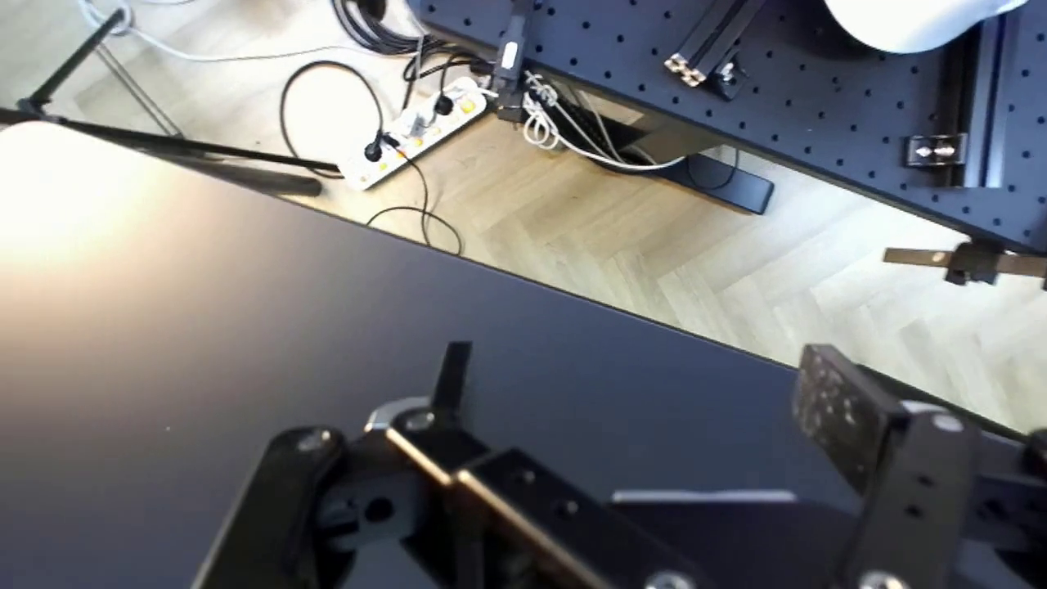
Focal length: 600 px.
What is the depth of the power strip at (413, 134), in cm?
115.9
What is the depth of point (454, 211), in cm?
124.5
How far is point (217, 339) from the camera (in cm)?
51.6
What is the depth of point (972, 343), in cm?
130.3
